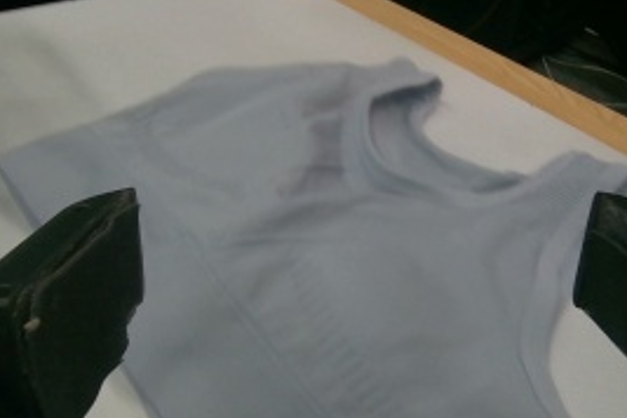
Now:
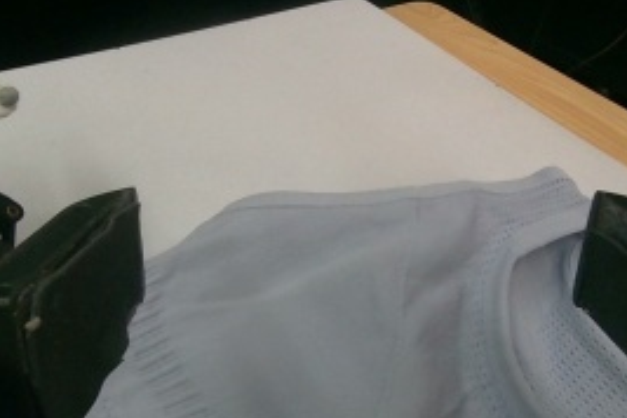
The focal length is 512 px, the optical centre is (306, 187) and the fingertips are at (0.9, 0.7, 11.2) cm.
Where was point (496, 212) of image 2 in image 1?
[362, 77]
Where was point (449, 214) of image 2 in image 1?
[329, 77]
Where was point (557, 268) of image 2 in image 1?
[403, 113]
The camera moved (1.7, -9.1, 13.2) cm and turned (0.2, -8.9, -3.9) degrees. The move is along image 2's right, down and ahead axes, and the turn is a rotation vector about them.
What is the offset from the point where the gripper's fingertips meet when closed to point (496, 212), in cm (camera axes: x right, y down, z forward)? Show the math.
Same point in image 1: (362, 77)
Lens distortion: small
Without the rotation = (362, 77) rotated by (-0.2, 8.9, 3.9) degrees = (452, 82)
Disparity in y = 82 - 212 = -130 px
Pixels from centre = 82 - 187 = -105 px
Depth = (focal length × move down - pixels from centre × move ahead) / disparity = (512 × (-9.1) - (-105) × 13.2) / (-130) = (-4659.2 - (-1386)) / (-130) = -3273.2 / (-130) = 25.2 cm
Right of the camera = (x - centre x) × depth / focal length = (496 - 306) × 25.2 / 512 = 9.4 cm
Down from the camera = (y - centre y) × depth / focal length = (212 - 187) × 25.2 / 512 = 1.2 cm
Offset = (right, down, depth) - fingertips = (9.4, 1.2, 25.2) - (0.9, 0.7, 11.2) = (8.5, 0.5, 14.0) cm
If I closed now, would that point be between the fingertips? no
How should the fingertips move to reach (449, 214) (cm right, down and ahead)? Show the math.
Same point in image 1: (329, 77)
Lens distortion: small
Without the rotation = (329, 77) rotated by (-0.2, 8.9, 3.9) degrees = (417, 81)
Disparity in y = 81 - 214 = -133 px
Pixels from centre = 81 - 187 = -106 px
Depth = (focal length × move down - pixels from centre × move ahead) / disparity = (512 × (-9.1) - (-106) × 13.2) / (-133) = (-4659.2 - (-1399.2)) / (-133) = -3260 / (-133) = 24.5 cm
Right of the camera = (x - centre x) × depth / focal length = (449 - 306) × 24.5 / 512 = 6.8 cm
Down from the camera = (y - centre y) × depth / focal length = (214 - 187) × 24.5 / 512 = 1.3 cm
Offset = (right, down, depth) - fingertips = (6.8, 1.3, 24.5) - (0.9, 0.7, 11.2) = (5.9, 0.6, 13.3) cm
If I closed now, would that point be between the fingertips? no
